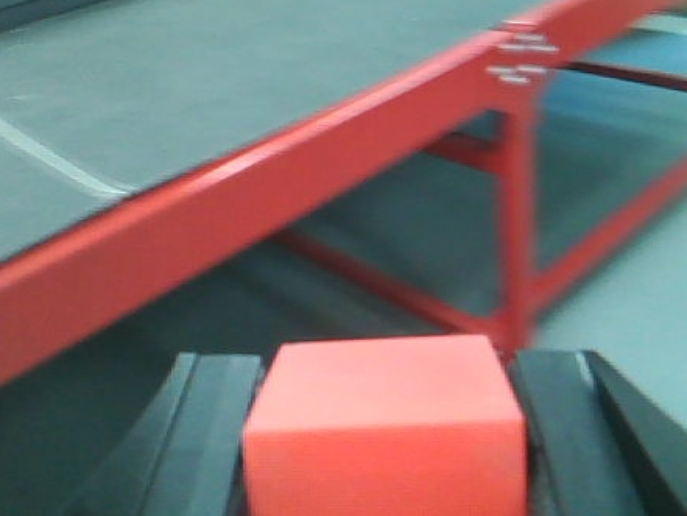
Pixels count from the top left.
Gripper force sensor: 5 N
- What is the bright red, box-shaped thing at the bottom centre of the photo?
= It looks like a plain red block, held between the gripper's dark fingers.
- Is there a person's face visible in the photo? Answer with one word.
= No
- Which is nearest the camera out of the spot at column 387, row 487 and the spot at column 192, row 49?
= spot at column 387, row 487
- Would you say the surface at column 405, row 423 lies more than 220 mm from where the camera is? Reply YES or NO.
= NO
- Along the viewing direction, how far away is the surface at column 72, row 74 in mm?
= 1032
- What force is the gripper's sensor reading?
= The gripper force sensor reads 5 N.
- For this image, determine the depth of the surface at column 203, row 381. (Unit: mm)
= 109
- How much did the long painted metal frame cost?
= I can't tell what the frame cost from the photo.
